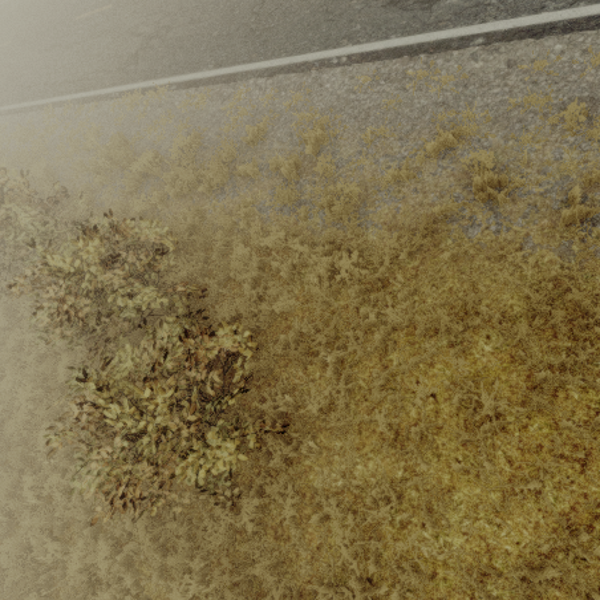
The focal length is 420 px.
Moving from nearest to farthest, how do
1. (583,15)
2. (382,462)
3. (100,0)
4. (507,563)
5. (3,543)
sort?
(507,563), (382,462), (583,15), (3,543), (100,0)

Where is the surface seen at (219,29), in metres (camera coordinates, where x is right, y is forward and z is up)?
(-2.08, 10.65, 6.88)

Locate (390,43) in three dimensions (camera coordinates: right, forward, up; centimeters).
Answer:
(165, 806, 477)

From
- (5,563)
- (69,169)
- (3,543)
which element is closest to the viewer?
(5,563)

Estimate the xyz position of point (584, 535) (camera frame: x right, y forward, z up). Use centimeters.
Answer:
(291, 470, -244)

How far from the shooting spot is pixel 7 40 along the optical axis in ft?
59.2

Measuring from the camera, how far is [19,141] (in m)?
14.3

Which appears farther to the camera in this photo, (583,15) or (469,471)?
(583,15)

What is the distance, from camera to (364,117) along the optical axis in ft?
26.0

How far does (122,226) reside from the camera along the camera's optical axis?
22.9ft

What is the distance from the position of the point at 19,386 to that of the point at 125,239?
4.67 metres

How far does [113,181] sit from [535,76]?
947cm

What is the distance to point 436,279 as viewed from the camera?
21.4 feet

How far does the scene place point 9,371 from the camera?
32.3ft

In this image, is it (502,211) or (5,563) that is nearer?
(502,211)

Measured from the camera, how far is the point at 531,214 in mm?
6115

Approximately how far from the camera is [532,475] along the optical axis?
526 cm

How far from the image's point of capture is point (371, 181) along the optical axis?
739cm

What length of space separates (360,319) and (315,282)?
938mm

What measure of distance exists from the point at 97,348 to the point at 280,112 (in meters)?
6.02

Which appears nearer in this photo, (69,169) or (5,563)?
(5,563)

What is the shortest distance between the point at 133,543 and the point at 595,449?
6.73 meters

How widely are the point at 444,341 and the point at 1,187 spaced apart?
32.4ft
